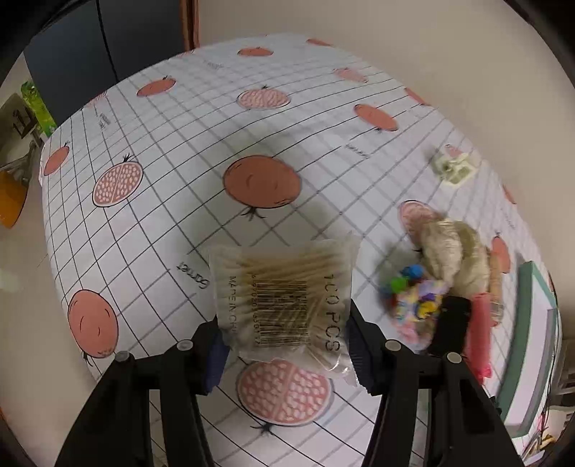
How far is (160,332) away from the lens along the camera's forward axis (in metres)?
0.14

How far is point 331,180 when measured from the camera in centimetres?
20.5

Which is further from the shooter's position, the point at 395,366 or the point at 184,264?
the point at 184,264

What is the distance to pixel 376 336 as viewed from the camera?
0.262 feet

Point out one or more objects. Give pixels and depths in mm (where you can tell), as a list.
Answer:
- fluffy cream scrunchie (449, 252): 153 mm
- swab bag (284, 302): 97 mm
- bench (201, 119): 218 mm
- tray (528, 345)
- pink clip (480, 334)
- small white clip (454, 166): 205 mm

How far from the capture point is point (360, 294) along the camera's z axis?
170 millimetres

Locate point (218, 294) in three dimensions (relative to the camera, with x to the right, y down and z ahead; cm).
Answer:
(-3.1, 2.1, 9.5)

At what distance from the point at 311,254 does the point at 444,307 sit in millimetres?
153

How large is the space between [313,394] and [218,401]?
0.231 feet

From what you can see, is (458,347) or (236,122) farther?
(236,122)

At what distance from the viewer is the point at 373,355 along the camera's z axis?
0.07 metres

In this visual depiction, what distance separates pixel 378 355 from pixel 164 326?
147 millimetres

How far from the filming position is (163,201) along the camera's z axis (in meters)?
0.18

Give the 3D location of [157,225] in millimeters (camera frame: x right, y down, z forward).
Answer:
(-112, -19, 168)

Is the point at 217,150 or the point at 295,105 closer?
the point at 217,150

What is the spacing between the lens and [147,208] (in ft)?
0.56

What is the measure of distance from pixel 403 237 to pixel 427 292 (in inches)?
2.94

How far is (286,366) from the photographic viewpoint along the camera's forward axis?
0.473 feet
